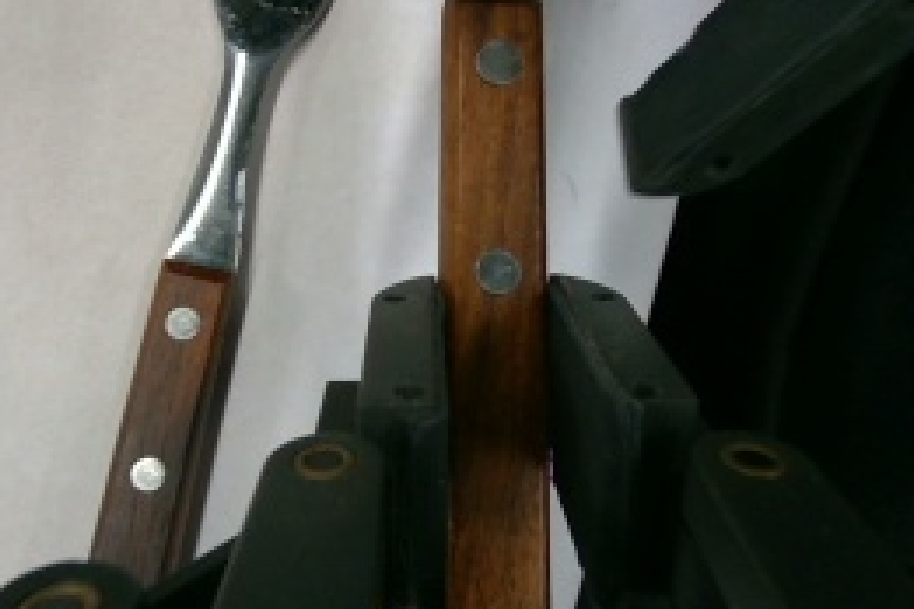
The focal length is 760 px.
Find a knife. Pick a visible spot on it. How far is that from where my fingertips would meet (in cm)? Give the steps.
Where the fingertips would meet: at (494, 338), depth ~ 11.4 cm
Knife: at (492, 183), depth ~ 8.8 cm
Ahead = object depth - fingertip depth = 8.8 - 11.4 = -2.6 cm
Right of the fingertips ~ -0.2 cm
Down from the fingertips ~ -2.0 cm
Total distance = sqrt(ahead**2 + right**2 + down**2) = sqrt((-2.6)**2 + (-0.2)**2 + (-2.0)**2) = 3.3 cm
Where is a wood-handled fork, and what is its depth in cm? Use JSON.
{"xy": [215, 218], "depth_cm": 14.2}
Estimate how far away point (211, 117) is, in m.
0.143
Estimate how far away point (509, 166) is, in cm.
8.8
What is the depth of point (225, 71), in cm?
14.4
